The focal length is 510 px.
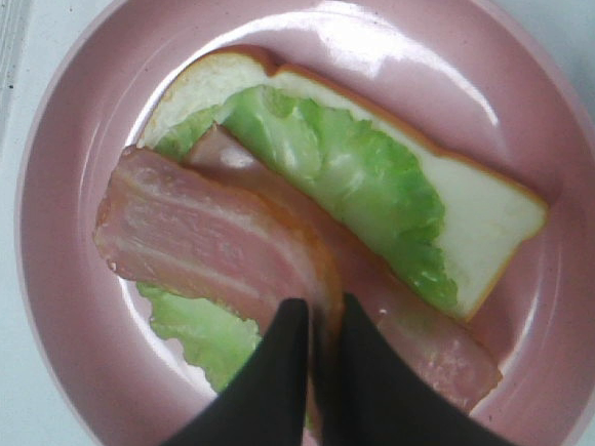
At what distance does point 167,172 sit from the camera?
6.58 inches

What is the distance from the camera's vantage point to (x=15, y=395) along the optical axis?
0.26 metres

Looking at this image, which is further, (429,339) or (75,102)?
(75,102)

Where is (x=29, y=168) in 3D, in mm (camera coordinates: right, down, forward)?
(-99, -20, 192)

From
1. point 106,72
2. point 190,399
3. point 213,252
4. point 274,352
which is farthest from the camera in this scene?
point 190,399

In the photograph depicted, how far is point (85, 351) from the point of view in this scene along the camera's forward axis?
0.21 metres

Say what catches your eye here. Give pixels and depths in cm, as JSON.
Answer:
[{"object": "lettuce", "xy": [341, 169], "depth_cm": 16.2}]

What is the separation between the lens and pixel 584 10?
6.27 inches

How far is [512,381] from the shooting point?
0.590ft

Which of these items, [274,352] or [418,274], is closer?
[274,352]

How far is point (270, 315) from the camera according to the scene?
0.487 feet

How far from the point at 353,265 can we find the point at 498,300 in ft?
0.18

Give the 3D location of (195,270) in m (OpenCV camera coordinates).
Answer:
(-0.032, 0.015, 0.164)

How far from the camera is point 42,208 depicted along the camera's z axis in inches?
7.87

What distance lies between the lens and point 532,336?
17.3 centimetres

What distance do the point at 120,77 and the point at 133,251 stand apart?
0.07 metres

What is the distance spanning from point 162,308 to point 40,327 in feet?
0.16

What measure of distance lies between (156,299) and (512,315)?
0.13 metres
